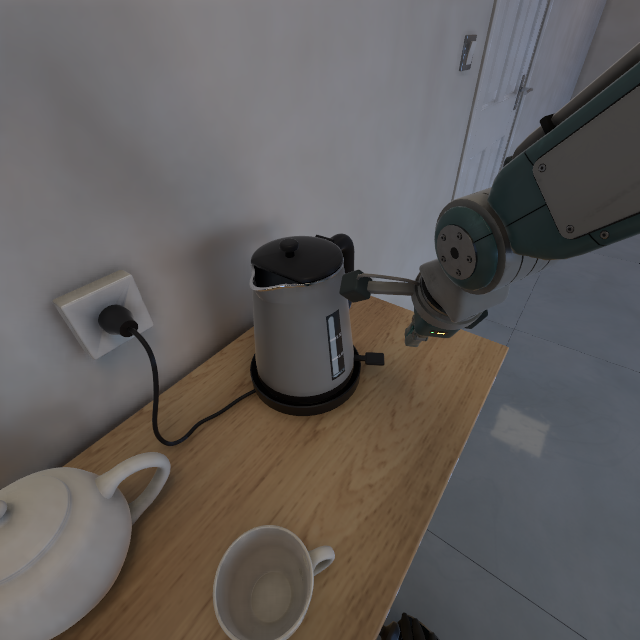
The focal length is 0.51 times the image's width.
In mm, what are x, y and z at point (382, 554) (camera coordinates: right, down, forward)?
(67, 251, 363)

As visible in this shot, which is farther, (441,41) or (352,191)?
(441,41)

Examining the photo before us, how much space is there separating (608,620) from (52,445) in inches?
54.34

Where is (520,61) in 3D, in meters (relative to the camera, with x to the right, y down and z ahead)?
(0.931, -1.201, 1.573)

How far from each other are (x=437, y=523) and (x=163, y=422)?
39.60 inches

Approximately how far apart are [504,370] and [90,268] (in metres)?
1.692

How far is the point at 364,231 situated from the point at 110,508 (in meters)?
0.801

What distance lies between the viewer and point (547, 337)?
177.5 centimetres

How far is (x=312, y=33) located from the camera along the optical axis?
541 mm

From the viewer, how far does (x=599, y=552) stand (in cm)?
103.2

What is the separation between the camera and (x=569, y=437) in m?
1.330

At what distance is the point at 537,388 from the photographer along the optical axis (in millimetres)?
1520

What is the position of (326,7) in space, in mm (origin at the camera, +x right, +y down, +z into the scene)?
(10, -503, 545)

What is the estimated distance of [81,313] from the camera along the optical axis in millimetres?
389

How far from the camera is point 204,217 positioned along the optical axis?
1.653 ft

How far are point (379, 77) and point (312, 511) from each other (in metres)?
0.826

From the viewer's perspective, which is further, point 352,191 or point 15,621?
point 352,191

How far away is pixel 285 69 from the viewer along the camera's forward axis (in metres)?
0.525

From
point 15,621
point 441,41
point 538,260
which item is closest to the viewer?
point 538,260

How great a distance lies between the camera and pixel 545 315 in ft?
6.284

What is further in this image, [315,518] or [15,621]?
[315,518]

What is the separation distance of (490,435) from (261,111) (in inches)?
54.02

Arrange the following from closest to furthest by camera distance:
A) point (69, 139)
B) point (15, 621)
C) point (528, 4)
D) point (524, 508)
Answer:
point (15, 621) → point (69, 139) → point (524, 508) → point (528, 4)
